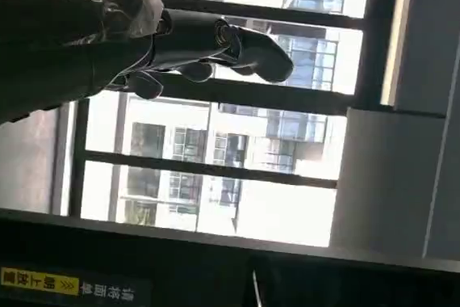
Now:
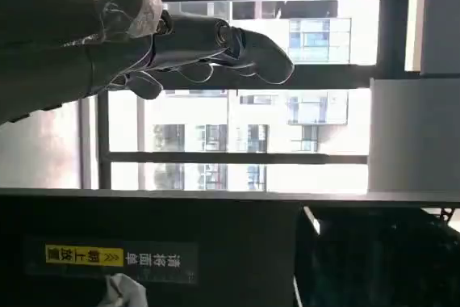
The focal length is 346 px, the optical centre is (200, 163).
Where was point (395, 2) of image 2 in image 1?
[377, 37]
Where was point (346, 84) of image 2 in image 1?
[324, 110]
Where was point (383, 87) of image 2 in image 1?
[358, 117]
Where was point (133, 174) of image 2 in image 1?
[107, 175]
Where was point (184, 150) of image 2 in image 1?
[161, 155]
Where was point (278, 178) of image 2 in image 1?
[251, 192]
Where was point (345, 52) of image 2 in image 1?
[328, 76]
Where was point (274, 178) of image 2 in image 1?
[248, 191]
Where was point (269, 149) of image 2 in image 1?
[246, 160]
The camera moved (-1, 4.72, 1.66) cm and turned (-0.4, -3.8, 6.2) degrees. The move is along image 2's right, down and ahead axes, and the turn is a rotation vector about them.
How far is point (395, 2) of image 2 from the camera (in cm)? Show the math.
Match in image 1: (377, 37)
Lens distortion: small
Without the rotation = (377, 37) rotated by (0.4, 3.8, -6.2) degrees = (392, 9)
Disparity in y = 9 - 2 = 7 px, too small to triangulate
Estimated depth ≈ 227.5 cm
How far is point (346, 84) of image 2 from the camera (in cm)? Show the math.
Match in image 1: (324, 110)
Lens distortion: small
Without the rotation = (324, 110) rotated by (0.4, 3.8, -6.2) degrees = (344, 91)
Disparity in y = 91 - 84 = 7 px, too small to triangulate
Estimated depth ≈ 242.4 cm
